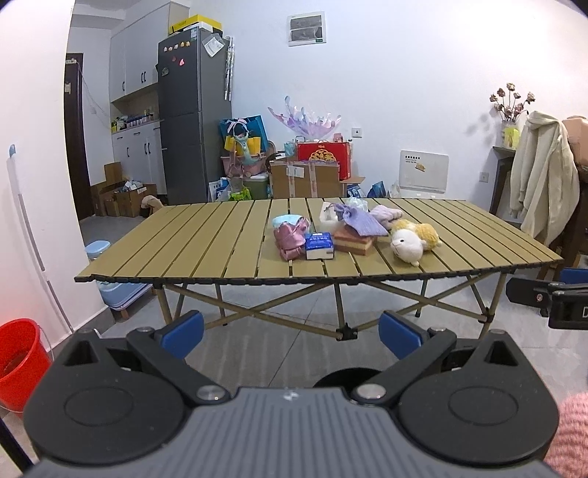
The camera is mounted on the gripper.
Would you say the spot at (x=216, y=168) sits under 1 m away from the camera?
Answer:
No.
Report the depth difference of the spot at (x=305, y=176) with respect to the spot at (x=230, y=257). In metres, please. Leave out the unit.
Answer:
1.36
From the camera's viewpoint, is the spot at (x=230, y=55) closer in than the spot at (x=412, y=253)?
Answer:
No.
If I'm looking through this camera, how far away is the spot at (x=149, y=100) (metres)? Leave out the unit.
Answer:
2.64
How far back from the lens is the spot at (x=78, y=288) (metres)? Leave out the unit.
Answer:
0.86
